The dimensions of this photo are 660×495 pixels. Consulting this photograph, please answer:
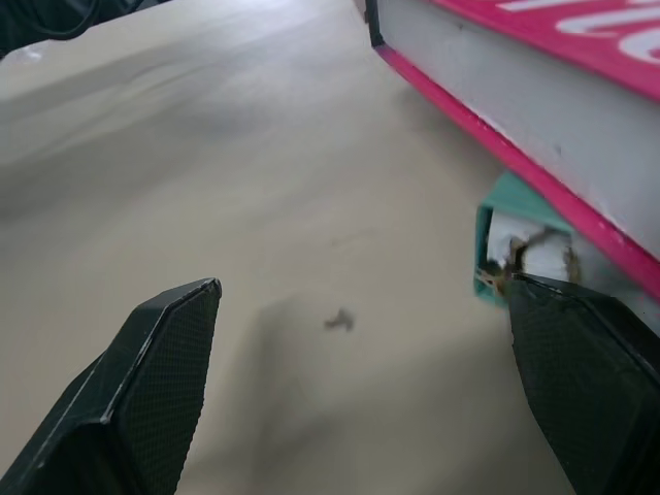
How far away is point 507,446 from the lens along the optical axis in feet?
0.262

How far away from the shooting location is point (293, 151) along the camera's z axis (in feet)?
0.600

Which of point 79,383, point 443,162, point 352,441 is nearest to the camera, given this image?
point 79,383

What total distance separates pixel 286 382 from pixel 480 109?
0.090 meters

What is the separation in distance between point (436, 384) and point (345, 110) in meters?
0.146

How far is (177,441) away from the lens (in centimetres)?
7.1

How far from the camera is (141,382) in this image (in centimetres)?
6.1

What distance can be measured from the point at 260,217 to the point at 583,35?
0.362 ft

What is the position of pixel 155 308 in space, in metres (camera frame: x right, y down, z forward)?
(-0.031, 0.011, 0.074)

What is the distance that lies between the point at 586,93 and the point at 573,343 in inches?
1.81

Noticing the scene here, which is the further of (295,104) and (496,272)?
(295,104)

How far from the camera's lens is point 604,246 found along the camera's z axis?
0.240 ft

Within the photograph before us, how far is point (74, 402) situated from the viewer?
0.188 ft

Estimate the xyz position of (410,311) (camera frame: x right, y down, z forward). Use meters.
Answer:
(0.024, 0.018, 0.110)

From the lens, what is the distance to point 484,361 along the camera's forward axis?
0.096 m

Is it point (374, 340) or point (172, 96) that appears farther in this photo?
point (172, 96)

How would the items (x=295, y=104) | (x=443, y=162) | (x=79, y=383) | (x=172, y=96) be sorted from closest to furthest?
(x=79, y=383) < (x=443, y=162) < (x=295, y=104) < (x=172, y=96)

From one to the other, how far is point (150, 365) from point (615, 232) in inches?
3.34

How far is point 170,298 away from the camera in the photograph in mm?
80

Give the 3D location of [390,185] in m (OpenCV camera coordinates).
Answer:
(0.024, -0.023, 0.149)

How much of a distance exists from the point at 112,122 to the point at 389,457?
264 millimetres

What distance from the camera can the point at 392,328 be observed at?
108 millimetres

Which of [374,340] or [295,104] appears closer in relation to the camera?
[374,340]
